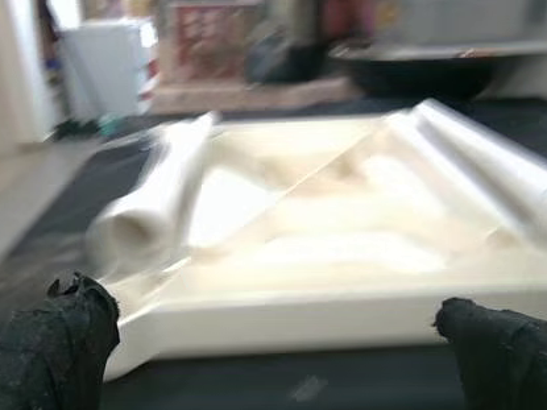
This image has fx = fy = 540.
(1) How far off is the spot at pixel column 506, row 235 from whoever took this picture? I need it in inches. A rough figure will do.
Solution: 16 inches
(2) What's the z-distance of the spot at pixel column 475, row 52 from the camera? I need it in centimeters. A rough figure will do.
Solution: 98 centimeters
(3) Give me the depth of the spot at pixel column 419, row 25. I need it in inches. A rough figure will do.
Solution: 39 inches
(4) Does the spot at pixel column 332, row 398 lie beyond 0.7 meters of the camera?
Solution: No
